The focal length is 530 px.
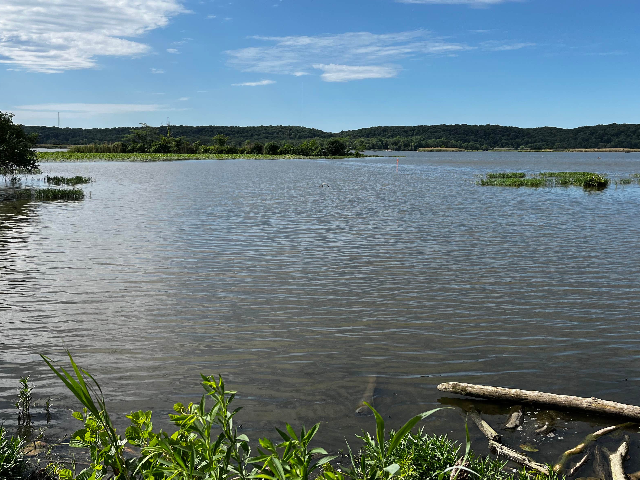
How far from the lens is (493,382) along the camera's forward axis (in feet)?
25.2

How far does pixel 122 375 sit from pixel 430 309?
604 cm

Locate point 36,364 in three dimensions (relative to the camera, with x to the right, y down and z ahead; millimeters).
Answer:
(-4368, 1912, 8474)

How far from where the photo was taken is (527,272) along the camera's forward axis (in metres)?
14.1

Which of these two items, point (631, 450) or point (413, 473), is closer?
point (413, 473)

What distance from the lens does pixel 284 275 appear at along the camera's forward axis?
13926 mm

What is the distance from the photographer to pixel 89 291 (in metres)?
12.5

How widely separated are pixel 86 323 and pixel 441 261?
9.61 metres

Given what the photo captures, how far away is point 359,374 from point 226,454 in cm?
523

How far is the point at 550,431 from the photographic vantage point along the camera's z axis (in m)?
6.32

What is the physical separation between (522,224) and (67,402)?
65.1 ft

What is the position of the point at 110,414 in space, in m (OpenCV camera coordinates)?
(-2.58, 2.15, 6.78)

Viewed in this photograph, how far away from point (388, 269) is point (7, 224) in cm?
1739

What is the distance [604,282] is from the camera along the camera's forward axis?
13.1m

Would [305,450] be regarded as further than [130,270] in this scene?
No

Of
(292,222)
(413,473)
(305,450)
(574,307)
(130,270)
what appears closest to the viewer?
(305,450)

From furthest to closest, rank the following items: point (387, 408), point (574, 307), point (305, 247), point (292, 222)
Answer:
point (292, 222)
point (305, 247)
point (574, 307)
point (387, 408)

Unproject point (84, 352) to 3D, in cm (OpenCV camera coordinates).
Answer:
(-379, 182, 884)

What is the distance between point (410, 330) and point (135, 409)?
16.2 ft

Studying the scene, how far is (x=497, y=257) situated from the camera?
16.0m

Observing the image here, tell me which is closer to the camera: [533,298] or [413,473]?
[413,473]

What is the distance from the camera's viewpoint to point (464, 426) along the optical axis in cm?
634

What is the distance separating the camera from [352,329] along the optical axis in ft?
32.5
